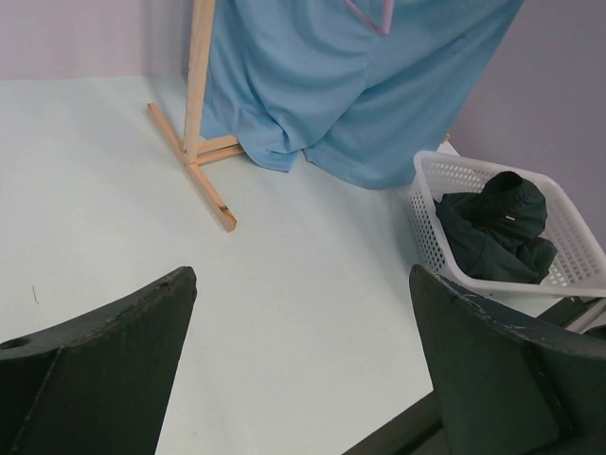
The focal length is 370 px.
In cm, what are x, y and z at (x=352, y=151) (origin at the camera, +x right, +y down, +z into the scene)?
(8.6, -14.6, 68.3)

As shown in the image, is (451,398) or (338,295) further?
(338,295)

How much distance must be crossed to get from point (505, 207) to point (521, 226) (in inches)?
1.82

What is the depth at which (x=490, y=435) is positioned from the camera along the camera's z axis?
0.09m

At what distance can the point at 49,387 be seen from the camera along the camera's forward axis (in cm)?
6.6

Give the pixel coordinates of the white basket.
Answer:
[431,218]

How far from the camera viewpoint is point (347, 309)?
54.8 cm

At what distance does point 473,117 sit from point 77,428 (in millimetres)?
984

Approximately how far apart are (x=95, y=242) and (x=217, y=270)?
6.45 inches

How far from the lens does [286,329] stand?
1.646 ft

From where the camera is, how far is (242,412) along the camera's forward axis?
1.406ft

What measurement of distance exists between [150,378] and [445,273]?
1.667 feet

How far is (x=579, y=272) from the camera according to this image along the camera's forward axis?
68.0 centimetres

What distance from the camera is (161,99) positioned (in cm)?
67.0

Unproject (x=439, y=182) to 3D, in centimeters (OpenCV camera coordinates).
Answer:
(25.5, -9.2, 70.5)

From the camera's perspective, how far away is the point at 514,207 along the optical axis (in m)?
0.67

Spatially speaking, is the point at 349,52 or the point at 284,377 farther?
the point at 349,52

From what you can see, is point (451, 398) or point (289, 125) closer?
point (451, 398)
